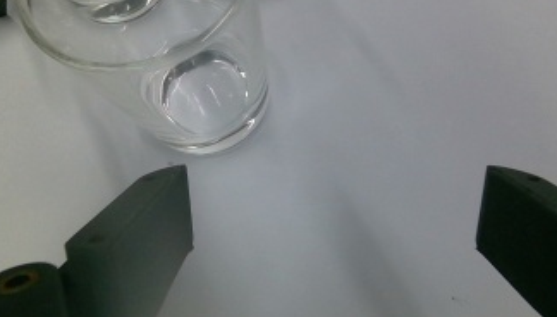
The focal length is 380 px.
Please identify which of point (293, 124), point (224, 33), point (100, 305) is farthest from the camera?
point (224, 33)

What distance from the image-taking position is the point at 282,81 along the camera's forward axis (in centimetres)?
19.7

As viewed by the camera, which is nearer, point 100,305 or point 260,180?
point 100,305

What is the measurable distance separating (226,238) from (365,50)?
0.395ft

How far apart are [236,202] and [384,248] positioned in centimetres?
7.1

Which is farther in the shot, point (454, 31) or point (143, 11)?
point (143, 11)

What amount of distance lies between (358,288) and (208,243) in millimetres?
70

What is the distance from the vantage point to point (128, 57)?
0.211m

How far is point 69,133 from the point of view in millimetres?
198

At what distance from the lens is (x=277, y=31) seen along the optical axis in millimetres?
207

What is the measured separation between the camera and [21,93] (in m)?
0.209

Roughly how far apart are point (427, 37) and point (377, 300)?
13.8 cm

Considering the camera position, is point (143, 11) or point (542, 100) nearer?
point (542, 100)

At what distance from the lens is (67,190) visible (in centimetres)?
18.8

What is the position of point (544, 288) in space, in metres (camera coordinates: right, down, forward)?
(0.054, 0.026, 0.072)

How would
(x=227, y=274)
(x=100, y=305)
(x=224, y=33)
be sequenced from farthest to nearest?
(x=224, y=33), (x=227, y=274), (x=100, y=305)

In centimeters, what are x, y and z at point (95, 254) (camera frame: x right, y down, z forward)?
(-3.1, 1.6, 6.4)

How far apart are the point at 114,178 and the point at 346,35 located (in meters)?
0.141

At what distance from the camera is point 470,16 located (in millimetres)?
199

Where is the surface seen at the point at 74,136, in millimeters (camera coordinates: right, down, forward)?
(-104, -11, 197)

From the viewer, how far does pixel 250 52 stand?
204 mm

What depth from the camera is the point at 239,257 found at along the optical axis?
0.555ft

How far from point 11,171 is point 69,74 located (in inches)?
2.29
